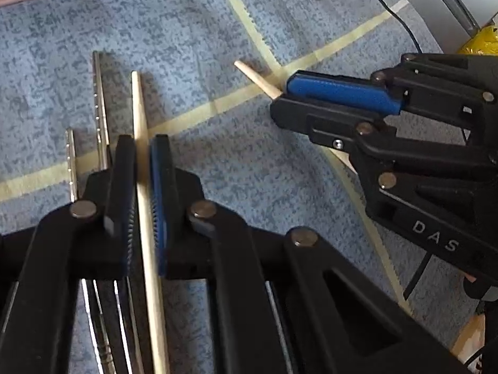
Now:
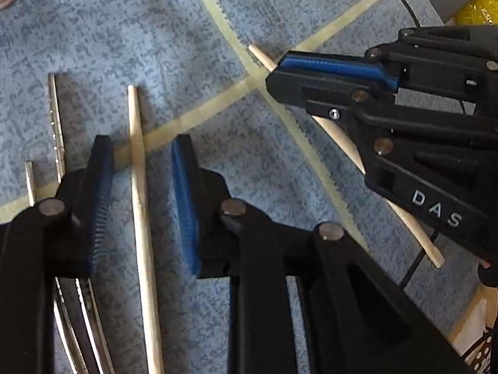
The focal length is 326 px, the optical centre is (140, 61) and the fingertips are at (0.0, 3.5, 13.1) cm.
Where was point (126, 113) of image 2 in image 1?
[165, 93]
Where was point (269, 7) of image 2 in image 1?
[289, 16]
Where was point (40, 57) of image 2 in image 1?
[85, 37]
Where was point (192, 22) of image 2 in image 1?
[223, 22]
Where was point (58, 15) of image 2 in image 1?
[102, 4]
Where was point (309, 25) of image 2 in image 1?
[322, 36]
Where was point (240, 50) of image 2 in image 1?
[265, 50]
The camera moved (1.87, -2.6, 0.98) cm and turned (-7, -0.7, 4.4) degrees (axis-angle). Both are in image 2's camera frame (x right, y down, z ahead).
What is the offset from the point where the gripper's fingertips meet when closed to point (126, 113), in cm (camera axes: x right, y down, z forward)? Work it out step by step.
Match in image 1: (165, 93)
Lens distortion: small
Without the rotation = (165, 93) rotated by (7, 0.7, -4.4) degrees = (170, 51)
Disparity in y = 51 - 113 = -62 px
Pixels from centre = 51 - 61 = -10 px
Depth = (focal length * move down - pixels from centre * move ahead) / disparity = (326 * (-2.6) - (-10) * 0.98) / (-62) = (-847.6 - (-9.8)) / (-62) = -837.8 / (-62) = 13.5 cm
Right of the camera = (x - centre x) * depth / focal length = (126 - 140) * 13.5 / 326 = -0.6 cm
Down from the camera = (y - centre y) * depth / focal length = (113 - 61) * 13.5 / 326 = 2.2 cm
Offset = (right, down, depth) - fingertips = (-0.6, 2.2, 13.5) - (0.0, 3.5, 13.1) = (-0.6, -1.3, 0.4) cm
Between the fingers? maybe
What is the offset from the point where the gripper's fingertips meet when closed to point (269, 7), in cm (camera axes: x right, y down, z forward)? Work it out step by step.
Match in image 1: (289, 16)
Lens distortion: noticeable, but triangulation still works here
Without the rotation = (289, 16) rotated by (7, 0.7, -4.4) degrees = (292, -38)
Disparity in y = -38 - 7 = -45 px
Pixels from centre = -38 - 61 = -99 px
Depth = (focal length * move down - pixels from centre * move ahead) / disparity = (326 * (-2.6) - (-99) * 0.98) / (-45) = (-847.6 - (-97.02)) / (-45) = -750.58 / (-45) = 16.7 cm
Right of the camera: about 7.1 cm
Down from the camera: about -3.0 cm
Offset = (right, down, depth) - fingertips = (7.1, -3.0, 16.7) - (0.0, 3.5, 13.1) = (7.1, -6.5, 3.6) cm
Between the fingers? no
